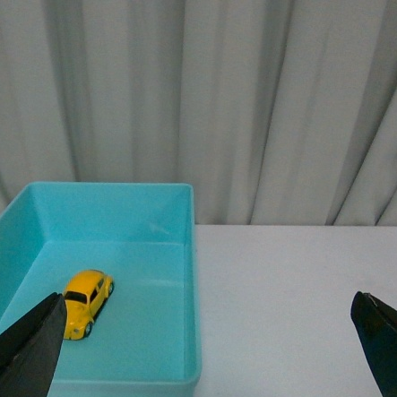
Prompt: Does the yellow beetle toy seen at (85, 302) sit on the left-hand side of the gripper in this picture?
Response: yes

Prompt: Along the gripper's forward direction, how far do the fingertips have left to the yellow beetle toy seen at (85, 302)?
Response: around 8.8 inches

